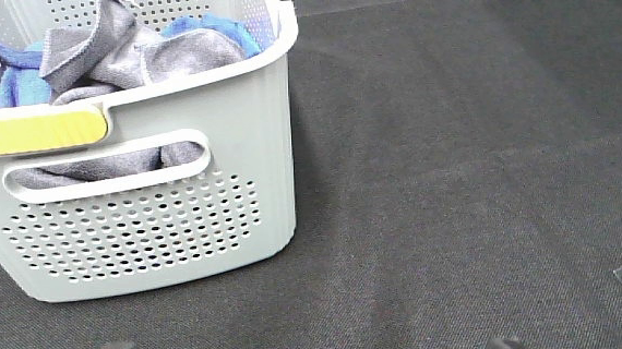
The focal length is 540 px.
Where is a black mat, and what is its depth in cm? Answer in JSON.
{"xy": [454, 164], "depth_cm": 52.3}
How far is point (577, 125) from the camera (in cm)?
55.1
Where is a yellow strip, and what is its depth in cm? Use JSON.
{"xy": [34, 133], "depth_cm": 29.0}
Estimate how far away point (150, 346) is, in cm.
40.7
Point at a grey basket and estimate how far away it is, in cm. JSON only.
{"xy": [150, 233], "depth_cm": 38.2}
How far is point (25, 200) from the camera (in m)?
0.33
